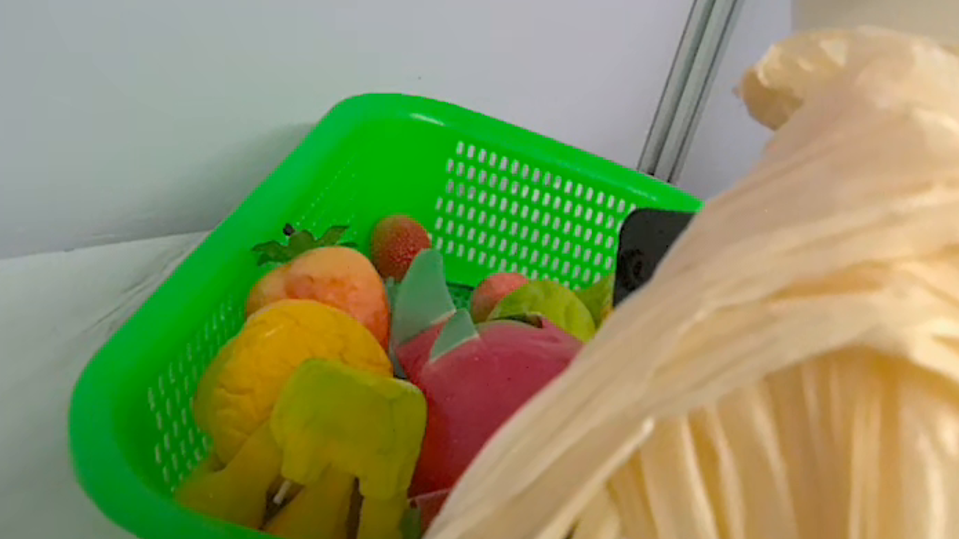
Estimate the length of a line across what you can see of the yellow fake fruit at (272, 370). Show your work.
True span ≈ 6.4 cm
Endpoints: (193, 413), (359, 323)
Span in pixels = √((359 - 193)² + (413 - 323)²) = 189 px
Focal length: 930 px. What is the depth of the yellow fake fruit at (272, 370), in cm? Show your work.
Distance from the camera = focal length × true span / span in pixels = 930 × 6.4 / 189 = 31.5 cm
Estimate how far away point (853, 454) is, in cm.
8.6
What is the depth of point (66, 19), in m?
0.478
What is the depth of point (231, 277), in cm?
39.0
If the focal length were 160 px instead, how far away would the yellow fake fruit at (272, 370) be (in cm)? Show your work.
Distance from the camera = focal length × true span / span in pixels = 160 × 6.4 / 189 = 5.4 cm
